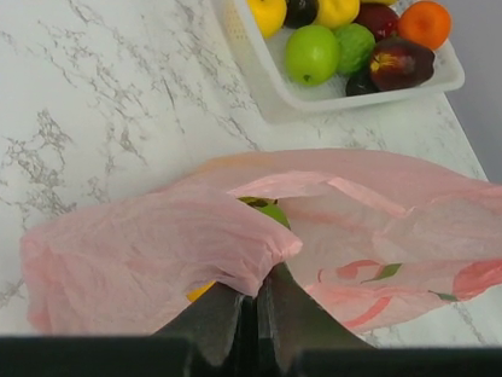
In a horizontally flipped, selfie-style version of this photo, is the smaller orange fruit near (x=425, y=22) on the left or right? left
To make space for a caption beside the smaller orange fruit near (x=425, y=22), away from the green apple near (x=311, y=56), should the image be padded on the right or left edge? right
